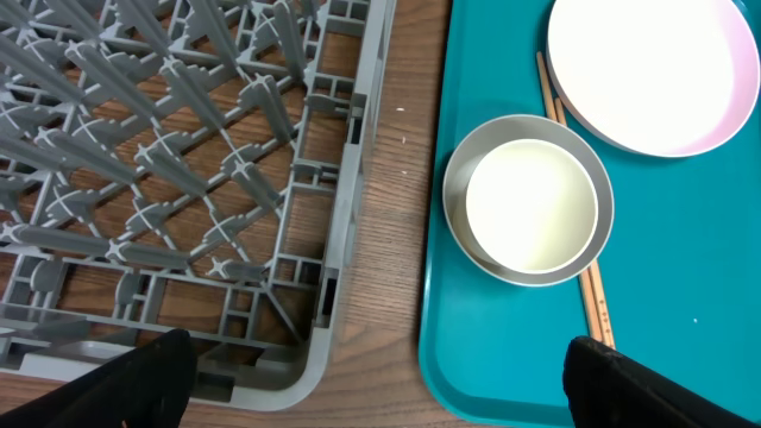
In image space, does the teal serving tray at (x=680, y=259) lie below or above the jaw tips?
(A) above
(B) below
(A) above
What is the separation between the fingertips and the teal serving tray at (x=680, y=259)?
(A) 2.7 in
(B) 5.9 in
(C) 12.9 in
(C) 12.9 in
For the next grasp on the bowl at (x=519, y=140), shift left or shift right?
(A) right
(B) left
(A) right
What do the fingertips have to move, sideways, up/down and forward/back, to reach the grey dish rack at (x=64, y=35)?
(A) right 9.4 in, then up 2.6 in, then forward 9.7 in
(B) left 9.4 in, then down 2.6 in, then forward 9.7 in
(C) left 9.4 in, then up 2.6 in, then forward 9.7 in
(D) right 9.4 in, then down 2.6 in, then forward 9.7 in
(C) left 9.4 in, then up 2.6 in, then forward 9.7 in
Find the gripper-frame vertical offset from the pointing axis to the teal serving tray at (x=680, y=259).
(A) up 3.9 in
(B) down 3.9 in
(B) down 3.9 in
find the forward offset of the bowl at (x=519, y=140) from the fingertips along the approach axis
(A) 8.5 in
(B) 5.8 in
(B) 5.8 in
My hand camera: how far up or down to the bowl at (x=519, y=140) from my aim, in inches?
up 0.5 in
